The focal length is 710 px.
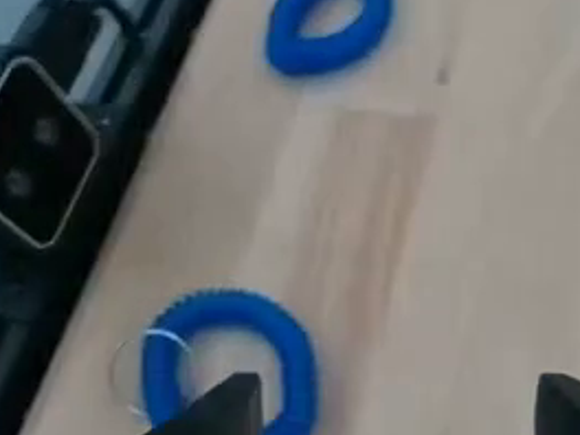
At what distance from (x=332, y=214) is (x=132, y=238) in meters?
0.07

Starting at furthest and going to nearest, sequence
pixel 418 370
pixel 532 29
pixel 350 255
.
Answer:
1. pixel 532 29
2. pixel 350 255
3. pixel 418 370

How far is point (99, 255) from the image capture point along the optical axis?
0.23 meters

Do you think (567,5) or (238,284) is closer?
(238,284)

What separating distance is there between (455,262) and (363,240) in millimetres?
28

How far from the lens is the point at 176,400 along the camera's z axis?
19.4cm

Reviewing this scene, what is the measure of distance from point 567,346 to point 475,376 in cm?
2.6

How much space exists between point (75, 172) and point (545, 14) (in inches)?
6.26

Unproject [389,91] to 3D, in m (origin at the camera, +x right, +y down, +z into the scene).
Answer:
(0.033, -0.041, 0.235)

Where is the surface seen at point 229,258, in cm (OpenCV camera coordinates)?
(-1.8, 1.3, 21.9)

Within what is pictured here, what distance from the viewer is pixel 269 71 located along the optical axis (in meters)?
0.25

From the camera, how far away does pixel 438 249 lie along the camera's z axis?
203mm

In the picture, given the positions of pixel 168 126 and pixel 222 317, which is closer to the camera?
pixel 222 317

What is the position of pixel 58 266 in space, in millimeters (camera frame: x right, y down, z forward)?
(-70, 15, 222)

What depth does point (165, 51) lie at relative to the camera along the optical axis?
0.870 ft

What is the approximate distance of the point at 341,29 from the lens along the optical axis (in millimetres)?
253

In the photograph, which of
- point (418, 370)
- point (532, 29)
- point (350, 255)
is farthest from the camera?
point (532, 29)

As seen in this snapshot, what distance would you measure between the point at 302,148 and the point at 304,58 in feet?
0.11

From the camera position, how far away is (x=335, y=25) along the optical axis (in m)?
0.26

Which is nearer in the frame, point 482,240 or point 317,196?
point 482,240

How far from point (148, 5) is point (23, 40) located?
7.1 centimetres

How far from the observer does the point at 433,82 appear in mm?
233

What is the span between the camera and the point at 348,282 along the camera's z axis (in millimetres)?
205
